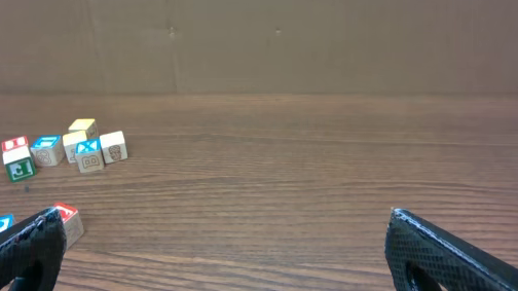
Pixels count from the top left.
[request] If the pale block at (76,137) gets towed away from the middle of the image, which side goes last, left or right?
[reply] Right.
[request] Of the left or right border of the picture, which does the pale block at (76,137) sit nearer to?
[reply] Left.
